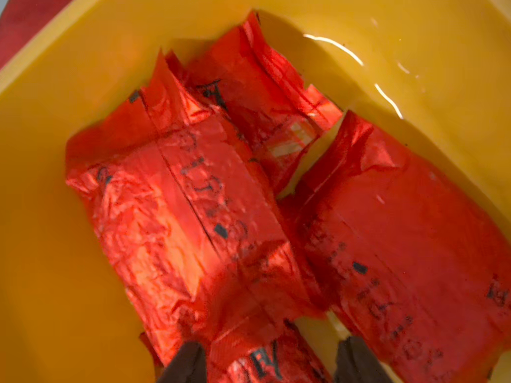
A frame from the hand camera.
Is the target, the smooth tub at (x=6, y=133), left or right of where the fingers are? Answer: Left.
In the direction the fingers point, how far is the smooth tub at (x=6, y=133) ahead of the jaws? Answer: ~1.4 inches.
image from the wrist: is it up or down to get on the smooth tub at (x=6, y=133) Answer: Up.
